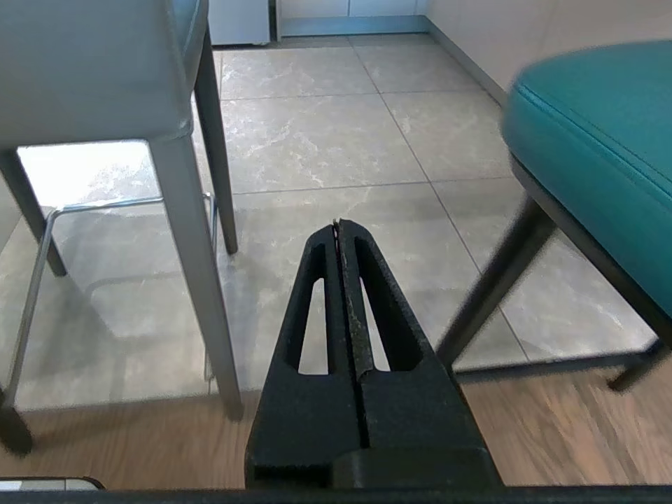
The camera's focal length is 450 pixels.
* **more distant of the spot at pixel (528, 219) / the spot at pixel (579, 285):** spot at pixel (579, 285)
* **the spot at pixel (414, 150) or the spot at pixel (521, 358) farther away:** spot at pixel (414, 150)
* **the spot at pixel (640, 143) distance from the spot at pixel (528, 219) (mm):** 161
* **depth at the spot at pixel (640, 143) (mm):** 277
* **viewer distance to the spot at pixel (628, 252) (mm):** 271
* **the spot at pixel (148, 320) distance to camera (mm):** 889
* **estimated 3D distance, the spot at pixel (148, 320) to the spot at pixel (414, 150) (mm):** 938
